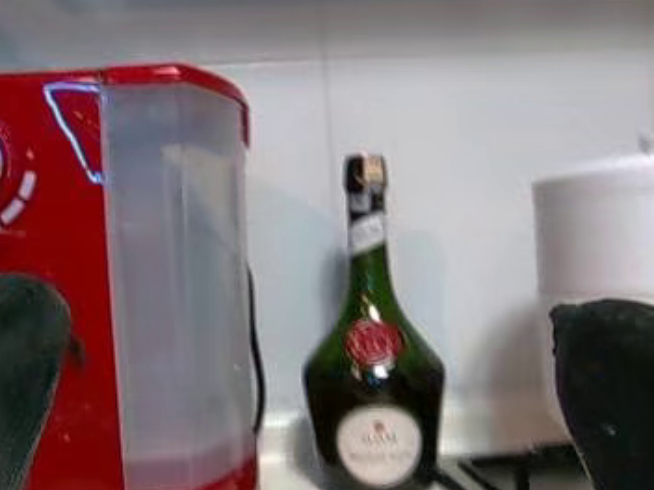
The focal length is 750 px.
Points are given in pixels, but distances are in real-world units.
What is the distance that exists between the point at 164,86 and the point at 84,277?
0.11 meters

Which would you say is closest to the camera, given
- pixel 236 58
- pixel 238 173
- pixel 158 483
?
pixel 158 483

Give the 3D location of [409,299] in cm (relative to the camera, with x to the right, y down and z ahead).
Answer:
(6.4, 4.4, 60.7)

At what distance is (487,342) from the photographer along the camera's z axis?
616 mm

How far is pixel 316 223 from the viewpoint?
597mm

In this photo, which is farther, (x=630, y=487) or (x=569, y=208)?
(x=569, y=208)

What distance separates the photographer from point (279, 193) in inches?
23.39

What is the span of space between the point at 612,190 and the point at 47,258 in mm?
300

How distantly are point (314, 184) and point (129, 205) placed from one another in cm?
23.7

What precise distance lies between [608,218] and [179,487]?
27.0cm

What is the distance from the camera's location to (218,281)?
0.42 m

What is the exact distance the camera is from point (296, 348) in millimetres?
593

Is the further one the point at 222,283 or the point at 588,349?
the point at 222,283

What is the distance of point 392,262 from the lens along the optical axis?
606 millimetres

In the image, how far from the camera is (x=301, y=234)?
1.953ft

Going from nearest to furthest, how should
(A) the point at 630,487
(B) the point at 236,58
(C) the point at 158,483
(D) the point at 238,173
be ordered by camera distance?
(A) the point at 630,487, (C) the point at 158,483, (D) the point at 238,173, (B) the point at 236,58

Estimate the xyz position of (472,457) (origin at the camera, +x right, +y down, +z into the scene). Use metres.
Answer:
(0.103, 0.153, 0.550)

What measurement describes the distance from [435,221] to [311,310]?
0.402 ft

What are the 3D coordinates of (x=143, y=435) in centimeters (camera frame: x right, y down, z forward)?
(-9.5, 9.8, 38.0)

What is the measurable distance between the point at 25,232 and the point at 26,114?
0.06 m

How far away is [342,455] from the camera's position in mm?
498

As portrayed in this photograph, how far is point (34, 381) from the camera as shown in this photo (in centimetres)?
8.6

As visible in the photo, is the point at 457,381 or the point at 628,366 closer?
the point at 628,366
